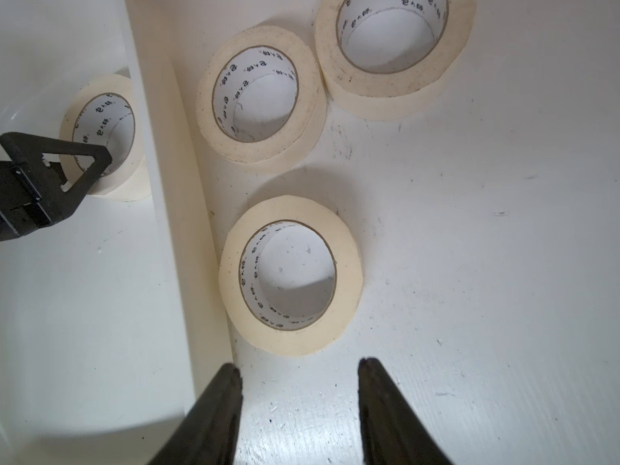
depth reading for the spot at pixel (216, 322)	21 centimeters.
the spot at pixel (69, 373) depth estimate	28 centimeters.
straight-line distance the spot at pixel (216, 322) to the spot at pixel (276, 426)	11 centimeters.
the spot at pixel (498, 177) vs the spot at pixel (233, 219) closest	The spot at pixel (498, 177).
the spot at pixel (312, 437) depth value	23 centimeters.
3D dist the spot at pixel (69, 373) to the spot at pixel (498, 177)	46 centimeters.
